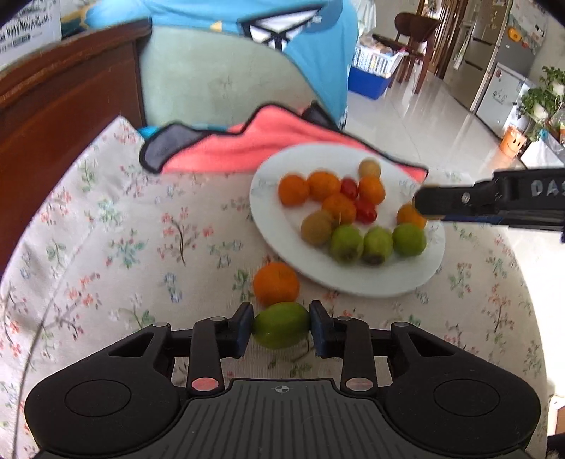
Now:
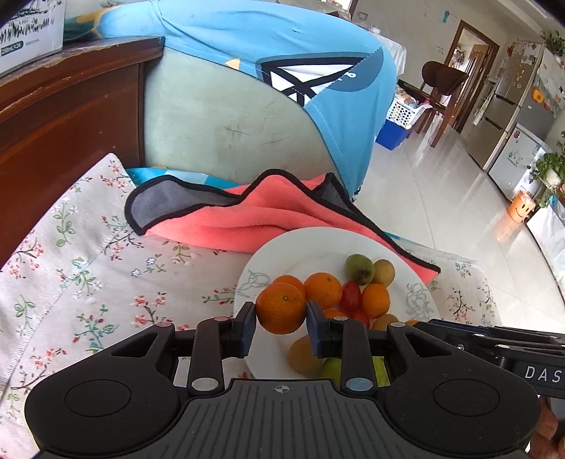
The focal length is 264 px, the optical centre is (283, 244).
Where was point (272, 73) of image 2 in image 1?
[251, 27]
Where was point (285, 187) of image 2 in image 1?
[278, 114]
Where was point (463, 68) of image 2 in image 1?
[437, 16]
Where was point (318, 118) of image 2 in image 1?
[297, 58]
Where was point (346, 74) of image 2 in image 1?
[314, 18]
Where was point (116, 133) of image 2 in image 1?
[120, 101]
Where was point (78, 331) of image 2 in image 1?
[110, 254]
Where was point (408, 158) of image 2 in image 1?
[395, 108]
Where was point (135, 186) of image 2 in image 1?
[146, 139]
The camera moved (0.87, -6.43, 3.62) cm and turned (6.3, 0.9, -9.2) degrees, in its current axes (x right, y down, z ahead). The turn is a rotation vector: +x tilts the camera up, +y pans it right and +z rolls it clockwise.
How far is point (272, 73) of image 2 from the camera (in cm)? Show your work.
Same point in image 1: (251, 27)
Lens distortion: too large to triangulate
Estimated depth ≈ 24.5 cm
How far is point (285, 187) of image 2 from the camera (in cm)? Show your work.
Same point in image 1: (278, 114)
Lens distortion: too large to triangulate
Estimated depth ≈ 27.2 cm
